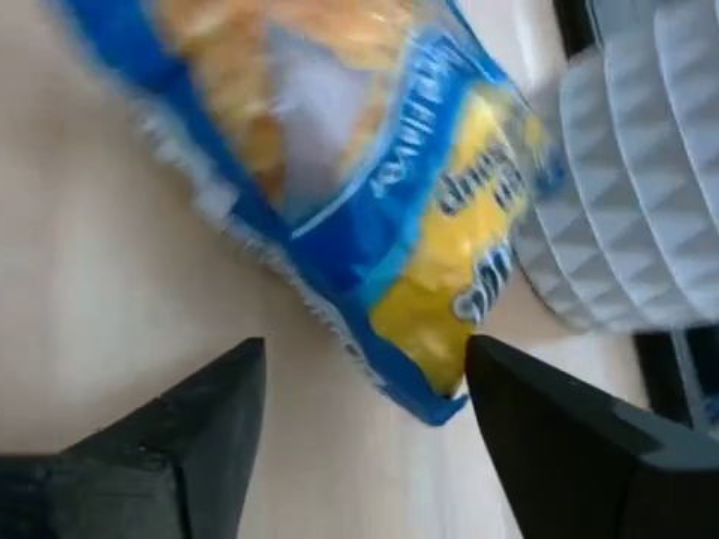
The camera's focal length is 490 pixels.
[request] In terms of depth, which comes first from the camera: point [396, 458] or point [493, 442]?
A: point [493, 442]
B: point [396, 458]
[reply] A
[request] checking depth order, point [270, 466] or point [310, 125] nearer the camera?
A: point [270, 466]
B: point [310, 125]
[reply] B
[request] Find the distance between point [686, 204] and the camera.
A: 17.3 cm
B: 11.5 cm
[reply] A
